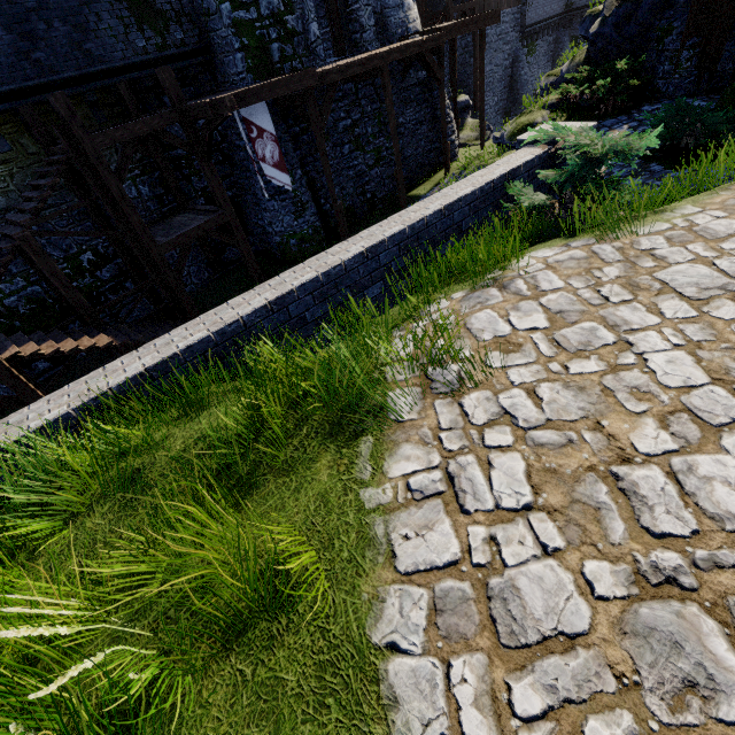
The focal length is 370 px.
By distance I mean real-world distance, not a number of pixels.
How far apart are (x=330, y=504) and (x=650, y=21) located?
733 inches

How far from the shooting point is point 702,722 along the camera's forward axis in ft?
4.21

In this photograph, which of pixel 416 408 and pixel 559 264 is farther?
pixel 559 264

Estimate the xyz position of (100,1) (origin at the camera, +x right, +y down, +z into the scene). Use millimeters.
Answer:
(-8214, -11252, 11305)

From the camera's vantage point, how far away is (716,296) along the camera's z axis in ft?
9.18

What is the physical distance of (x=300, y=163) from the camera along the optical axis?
15.2m

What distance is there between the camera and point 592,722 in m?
1.34

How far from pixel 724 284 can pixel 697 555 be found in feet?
7.71

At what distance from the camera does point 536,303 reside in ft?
10.5

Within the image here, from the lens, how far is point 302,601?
1850 mm

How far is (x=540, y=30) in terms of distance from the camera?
105 feet

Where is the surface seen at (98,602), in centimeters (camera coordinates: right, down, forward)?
(-161, 140, 219)

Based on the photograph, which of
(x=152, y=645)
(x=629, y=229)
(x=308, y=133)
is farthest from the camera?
(x=308, y=133)

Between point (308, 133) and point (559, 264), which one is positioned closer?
point (559, 264)

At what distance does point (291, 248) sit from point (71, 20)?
29.6 feet

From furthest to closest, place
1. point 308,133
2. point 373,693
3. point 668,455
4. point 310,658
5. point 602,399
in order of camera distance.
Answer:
1. point 308,133
2. point 602,399
3. point 668,455
4. point 310,658
5. point 373,693

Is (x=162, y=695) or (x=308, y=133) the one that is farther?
(x=308, y=133)

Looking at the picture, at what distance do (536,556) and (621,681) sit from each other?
494 millimetres

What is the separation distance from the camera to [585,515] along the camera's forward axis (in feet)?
6.10

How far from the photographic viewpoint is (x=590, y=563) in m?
1.70

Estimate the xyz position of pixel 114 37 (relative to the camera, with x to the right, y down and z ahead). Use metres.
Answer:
(-8.11, -10.58, 11.77)

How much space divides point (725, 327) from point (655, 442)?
1234 millimetres

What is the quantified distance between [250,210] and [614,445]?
17.8 meters
